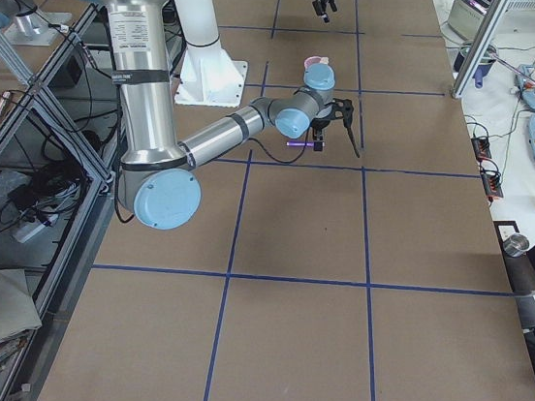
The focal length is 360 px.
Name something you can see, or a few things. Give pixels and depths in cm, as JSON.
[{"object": "white power strip", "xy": [20, 234], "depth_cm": 186.8}, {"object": "small metal cup", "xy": [516, 245], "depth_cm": 108.7}, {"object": "silver toaster", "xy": [470, 5], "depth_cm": 175.0}, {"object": "orange black connector strip", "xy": [492, 181], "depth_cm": 128.1}]
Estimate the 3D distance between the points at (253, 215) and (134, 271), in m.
0.378
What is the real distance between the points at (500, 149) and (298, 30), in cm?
103.4
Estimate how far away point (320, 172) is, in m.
1.228
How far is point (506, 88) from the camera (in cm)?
163.3
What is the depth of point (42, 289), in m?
1.720
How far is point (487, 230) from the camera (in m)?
1.108
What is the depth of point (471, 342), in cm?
92.1
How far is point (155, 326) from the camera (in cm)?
94.3
